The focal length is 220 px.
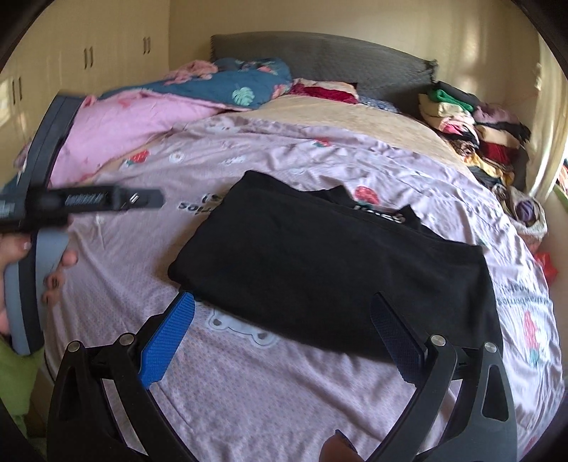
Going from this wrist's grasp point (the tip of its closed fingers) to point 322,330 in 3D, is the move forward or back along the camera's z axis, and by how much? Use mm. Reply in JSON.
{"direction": "forward", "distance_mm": 63}

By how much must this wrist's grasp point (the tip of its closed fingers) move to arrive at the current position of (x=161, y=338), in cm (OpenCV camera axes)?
(-5.1, 0.7, -5.7)

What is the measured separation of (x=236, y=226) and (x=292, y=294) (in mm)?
110

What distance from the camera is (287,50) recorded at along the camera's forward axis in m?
1.443

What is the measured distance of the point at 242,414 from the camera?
0.443 feet

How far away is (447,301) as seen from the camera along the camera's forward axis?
0.650ft

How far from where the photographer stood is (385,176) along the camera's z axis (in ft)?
1.516

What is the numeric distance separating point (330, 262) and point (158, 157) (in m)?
0.480

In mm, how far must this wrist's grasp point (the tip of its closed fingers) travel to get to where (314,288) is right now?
94

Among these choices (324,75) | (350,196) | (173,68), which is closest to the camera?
(350,196)

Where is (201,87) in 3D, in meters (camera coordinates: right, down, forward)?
(-0.340, -0.613, 0.723)

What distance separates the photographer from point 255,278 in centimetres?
22.3

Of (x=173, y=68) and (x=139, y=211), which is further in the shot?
(x=173, y=68)

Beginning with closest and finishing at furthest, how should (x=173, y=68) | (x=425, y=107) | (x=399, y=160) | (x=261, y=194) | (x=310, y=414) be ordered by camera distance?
(x=310, y=414), (x=261, y=194), (x=399, y=160), (x=425, y=107), (x=173, y=68)

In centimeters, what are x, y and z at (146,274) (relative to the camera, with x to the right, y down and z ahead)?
(-17.0, 5.1, 22.9)

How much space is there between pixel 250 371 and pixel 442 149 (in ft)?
3.843

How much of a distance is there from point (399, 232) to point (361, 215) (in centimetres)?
6.7

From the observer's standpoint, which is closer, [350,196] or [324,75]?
[350,196]

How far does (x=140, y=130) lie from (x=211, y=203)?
19.82 inches

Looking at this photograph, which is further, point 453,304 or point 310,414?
point 453,304

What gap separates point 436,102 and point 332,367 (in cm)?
179.7

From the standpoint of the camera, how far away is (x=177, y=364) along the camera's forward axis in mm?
159

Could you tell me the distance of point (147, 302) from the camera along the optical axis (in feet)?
0.658

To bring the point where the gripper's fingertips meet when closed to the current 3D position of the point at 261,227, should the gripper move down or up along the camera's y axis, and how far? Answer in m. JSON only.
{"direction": "up", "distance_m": 0.043}

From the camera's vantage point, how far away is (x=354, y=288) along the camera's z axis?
21.8 centimetres

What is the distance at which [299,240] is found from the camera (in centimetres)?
25.7

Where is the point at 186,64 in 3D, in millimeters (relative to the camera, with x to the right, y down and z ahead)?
(-620, -1091, 995)
